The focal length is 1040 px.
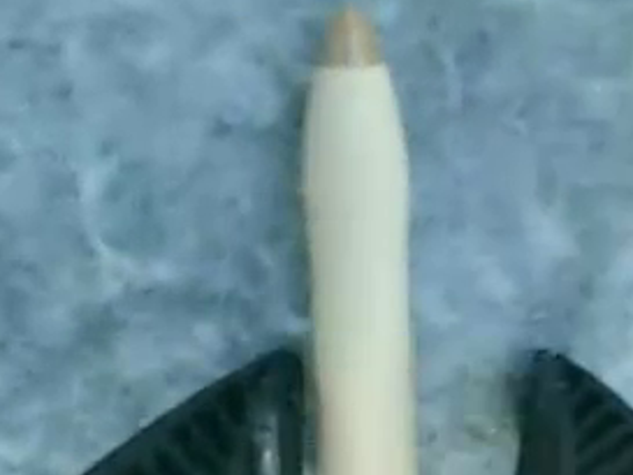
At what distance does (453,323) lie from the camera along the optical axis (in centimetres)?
11.9

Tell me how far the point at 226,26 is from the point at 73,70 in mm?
17

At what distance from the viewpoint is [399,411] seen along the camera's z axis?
0.386 ft

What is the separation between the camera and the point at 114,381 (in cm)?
12.1

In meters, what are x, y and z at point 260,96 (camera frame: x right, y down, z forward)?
(-0.006, -0.015, 0.112)

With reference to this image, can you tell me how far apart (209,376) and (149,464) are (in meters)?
0.018

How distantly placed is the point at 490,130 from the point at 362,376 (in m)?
0.030

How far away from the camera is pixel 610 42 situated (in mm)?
109

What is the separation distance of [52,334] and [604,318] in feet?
0.204

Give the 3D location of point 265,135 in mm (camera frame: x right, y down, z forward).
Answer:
(-6, -11, 113)

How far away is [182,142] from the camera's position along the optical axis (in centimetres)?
11.3

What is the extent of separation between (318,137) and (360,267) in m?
0.015

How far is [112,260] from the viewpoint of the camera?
117 millimetres

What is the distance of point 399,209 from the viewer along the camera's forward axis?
0.371ft

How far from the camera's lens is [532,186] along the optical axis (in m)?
0.114

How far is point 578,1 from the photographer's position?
10.8 cm

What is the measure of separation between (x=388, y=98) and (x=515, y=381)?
0.036m

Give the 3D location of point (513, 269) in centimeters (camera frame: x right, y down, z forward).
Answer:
(2.2, 0.4, 11.7)
